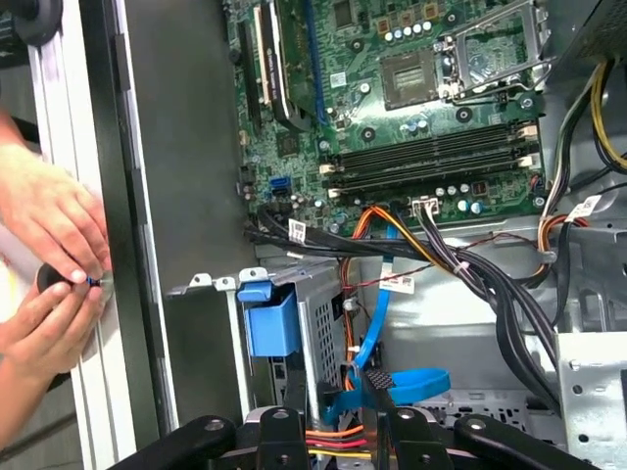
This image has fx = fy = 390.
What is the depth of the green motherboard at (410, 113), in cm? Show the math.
Real size ≈ 24.9 cm
Endpoints: (238, 119), (541, 109)
Size in pixels = √((541 − 238)² + (119 − 109)²) = 303 px
Distance = focal length × real size ÷ size in pixels = 390 × 24.9 ÷ 303 = 32.0 cm
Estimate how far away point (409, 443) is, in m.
0.097
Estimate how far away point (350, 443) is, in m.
0.199
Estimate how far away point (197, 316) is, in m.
0.277
